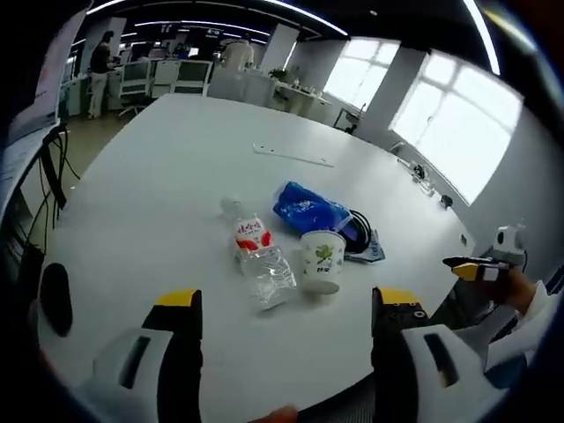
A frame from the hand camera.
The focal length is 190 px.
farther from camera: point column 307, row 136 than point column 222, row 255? yes
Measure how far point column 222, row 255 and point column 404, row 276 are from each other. about 0.402 meters
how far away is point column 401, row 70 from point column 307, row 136 about 2.901 meters
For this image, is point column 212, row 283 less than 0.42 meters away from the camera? yes
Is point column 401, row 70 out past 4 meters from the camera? no
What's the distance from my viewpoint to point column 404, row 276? about 0.360 meters
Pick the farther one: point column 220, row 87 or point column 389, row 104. point column 389, row 104
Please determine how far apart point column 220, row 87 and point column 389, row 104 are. about 2.703 meters
